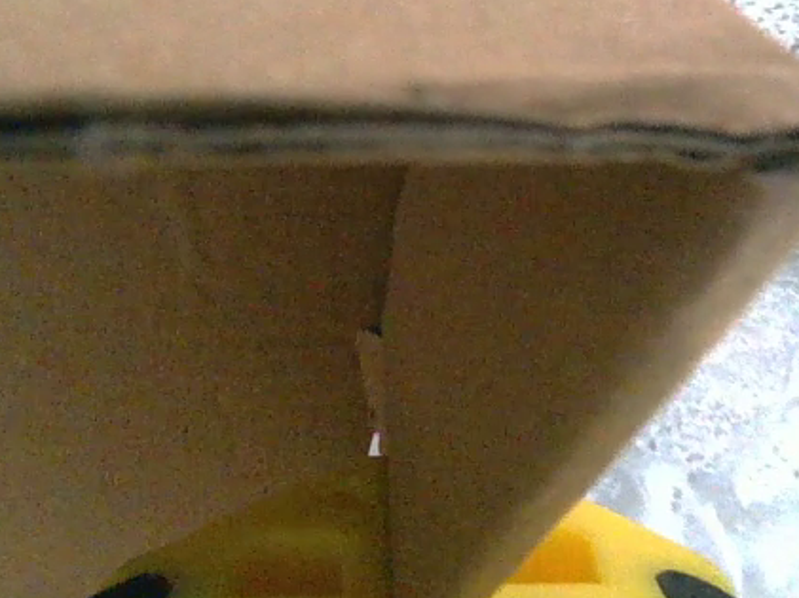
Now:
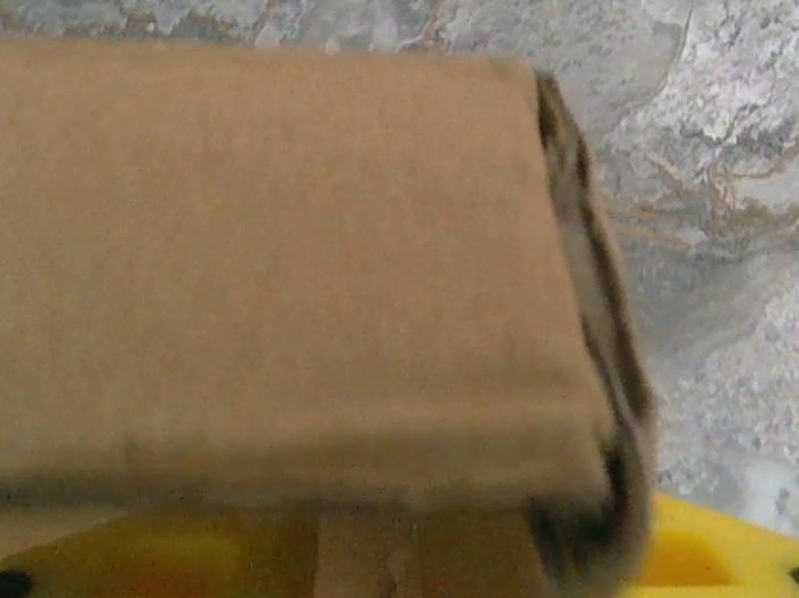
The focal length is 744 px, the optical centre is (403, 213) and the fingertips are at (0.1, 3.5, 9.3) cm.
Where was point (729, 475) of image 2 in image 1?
[630, 479]
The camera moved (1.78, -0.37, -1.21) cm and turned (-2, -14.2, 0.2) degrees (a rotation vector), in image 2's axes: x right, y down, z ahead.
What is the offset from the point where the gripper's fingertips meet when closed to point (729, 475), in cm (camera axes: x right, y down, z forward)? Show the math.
In image 1: (630, 479)
Lens distortion: small
Without the rotation = (630, 479) rotated by (2, 14.2, -0.2) degrees = (849, 478)
Disparity in x = 849 - 729 = 120 px
Pixels from centre = 849 - 403 = 446 px
Depth = (focal length × move right - pixels from centre × move ahead) / disparity = (744 × 1.78 - 446 × (-1.21)) / 120 = (1324.32 - (-539.66)) / 120 = 1863.98 / 120 = 15.5 cm
Right of the camera = (x - centre x) × depth / focal length = (729 - 403) × 15.5 / 744 = 6.8 cm
Down from the camera = (y - centre y) × depth / focal length = (475 - 213) × 15.5 / 744 = 5.5 cm
Offset = (right, down, depth) - fingertips = (6.8, 5.5, 15.5) - (0.1, 3.5, 9.3) = (6.7, 2.0, 6.2) cm
Between the fingers? no
